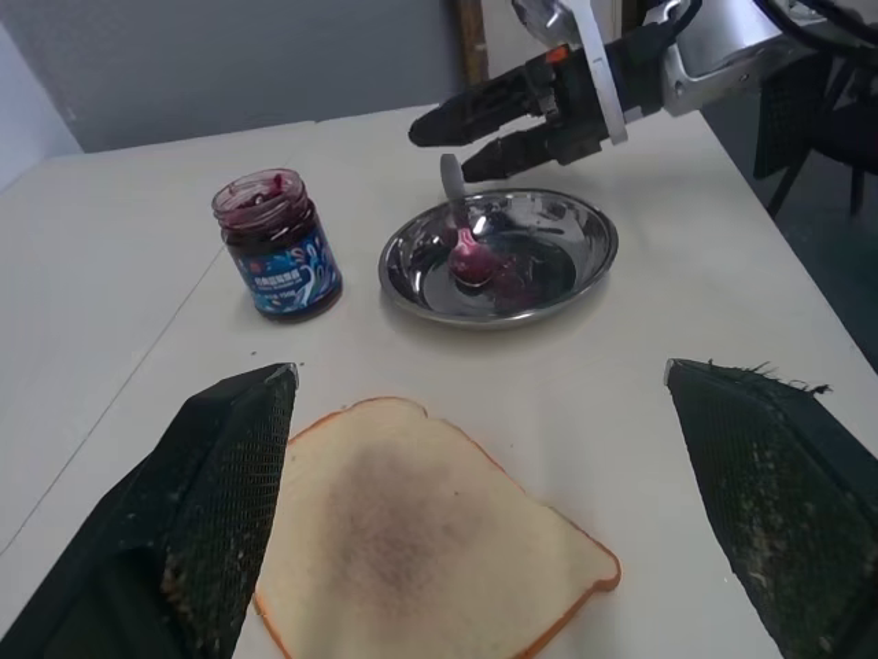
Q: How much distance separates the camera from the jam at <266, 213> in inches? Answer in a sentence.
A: The jam at <266, 213> appears at a camera distance of 11.7 in.
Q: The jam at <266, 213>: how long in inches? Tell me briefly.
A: At its longest, the jam at <266, 213> measures roughly 3.6 in.
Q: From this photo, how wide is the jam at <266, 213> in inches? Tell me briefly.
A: The jam at <266, 213> has a width of 2.1 in.
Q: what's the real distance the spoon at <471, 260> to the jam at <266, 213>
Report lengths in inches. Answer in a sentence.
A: The distance from the spoon at <471, 260> to the jam at <266, 213> is 4.9 in.
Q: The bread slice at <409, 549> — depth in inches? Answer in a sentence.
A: The camera depth at the bread slice at <409, 549> is 7.9 in.
